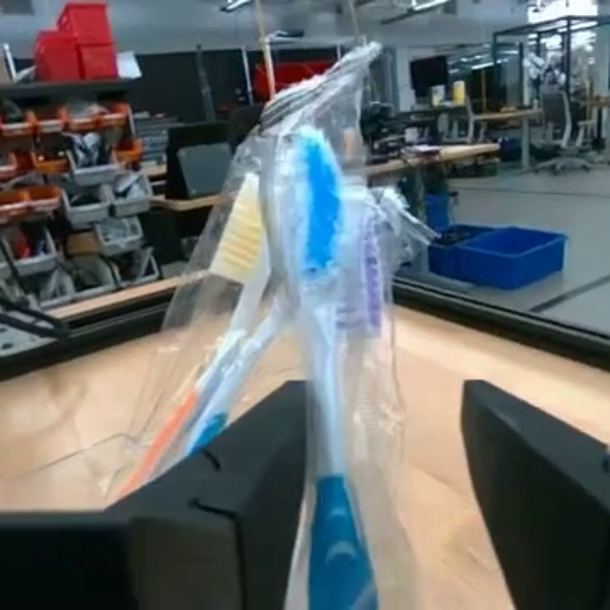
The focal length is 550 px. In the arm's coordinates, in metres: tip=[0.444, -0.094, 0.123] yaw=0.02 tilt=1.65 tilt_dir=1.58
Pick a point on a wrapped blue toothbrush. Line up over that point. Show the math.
Wrapped blue toothbrush: pixel (327, 339)
Going straight down, the gripper lands at: (383, 399)
Offset right in the image ≈ -0.009 m
Offset up in the image ≈ 0.000 m
Image right, in the arm's axes = (cos(yaw), sin(yaw)) = (cos(0.02), sin(0.02)) = (1.000, 0.020)
Image up, in the arm's axes = (-sin(yaw), cos(yaw)) = (-0.020, 1.000)
Move = offset right × image right + offset up × image up = -0.009 × (1.000, 0.020) + 0.000 × (-0.020, 1.000) = (-0.009, 0.000) m
Goal = tip + move = (0.444, -0.094) + (-0.009, 0.000) = (0.435, -0.094) m
Distance to move = √((-0.009)² + 0.000²) = 0.009 m
Lined up already (within 0.02 m)? 0.009 < 0.02, so yes
